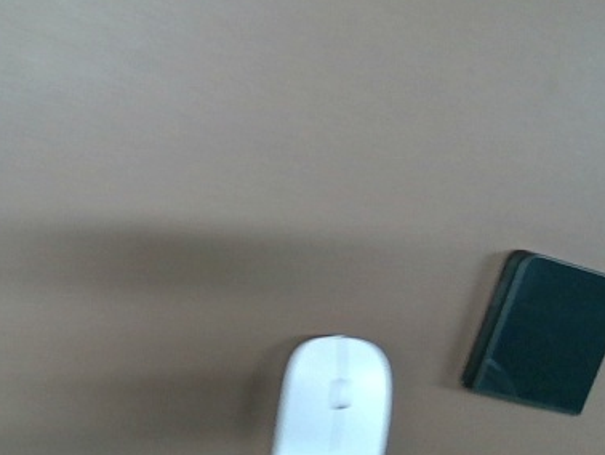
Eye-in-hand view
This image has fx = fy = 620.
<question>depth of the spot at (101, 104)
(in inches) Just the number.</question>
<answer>11.1</answer>
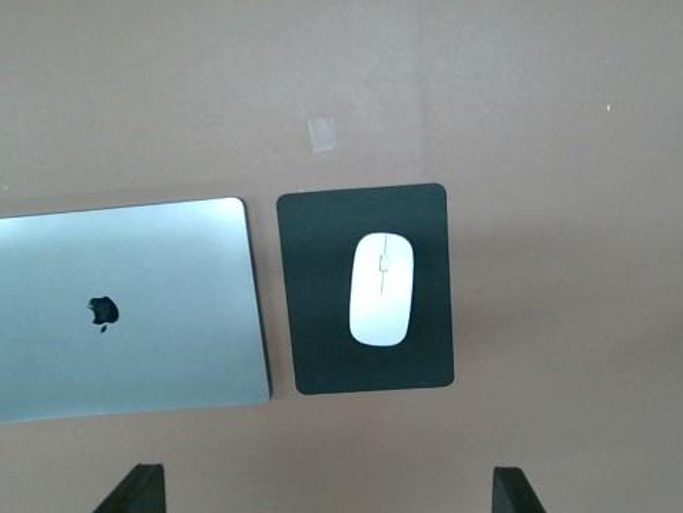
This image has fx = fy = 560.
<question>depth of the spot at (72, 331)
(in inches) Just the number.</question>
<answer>22.4</answer>
